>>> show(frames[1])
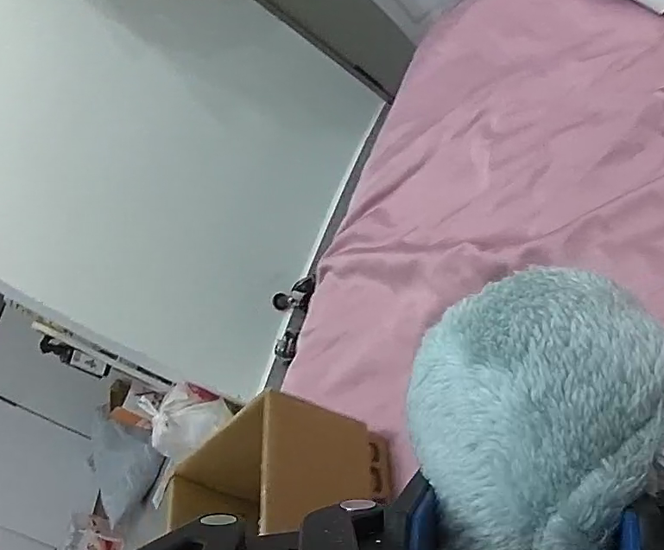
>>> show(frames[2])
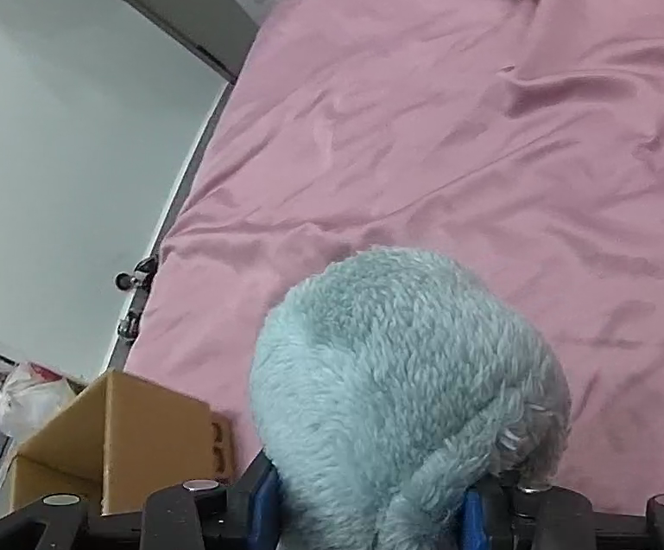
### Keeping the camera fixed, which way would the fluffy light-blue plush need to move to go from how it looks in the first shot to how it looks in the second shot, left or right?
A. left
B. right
A

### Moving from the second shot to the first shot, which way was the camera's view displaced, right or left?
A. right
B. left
B

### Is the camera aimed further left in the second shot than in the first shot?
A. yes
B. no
B

